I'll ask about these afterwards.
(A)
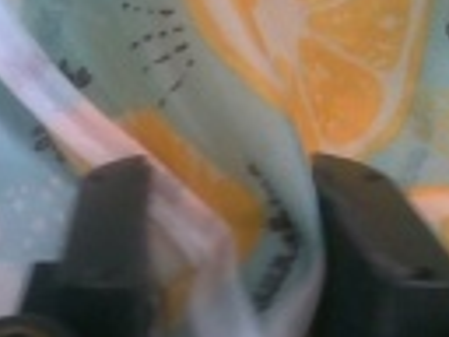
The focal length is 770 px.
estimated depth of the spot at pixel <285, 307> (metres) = 0.091
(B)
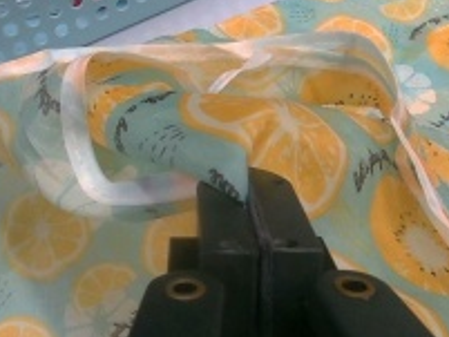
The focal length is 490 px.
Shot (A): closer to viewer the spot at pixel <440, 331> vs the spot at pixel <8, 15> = spot at pixel <440, 331>
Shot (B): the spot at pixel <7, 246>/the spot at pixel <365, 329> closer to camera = spot at pixel <365, 329>
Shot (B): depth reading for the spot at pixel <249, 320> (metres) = 0.082
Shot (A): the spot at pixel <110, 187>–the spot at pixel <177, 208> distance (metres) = 0.009
